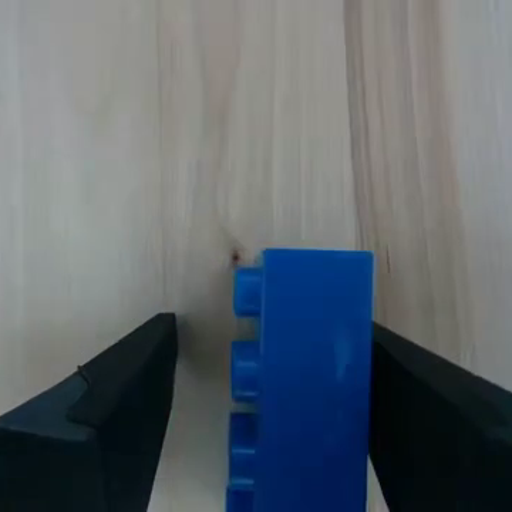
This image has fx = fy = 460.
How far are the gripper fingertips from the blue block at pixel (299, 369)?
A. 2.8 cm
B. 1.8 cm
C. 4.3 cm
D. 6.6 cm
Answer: A
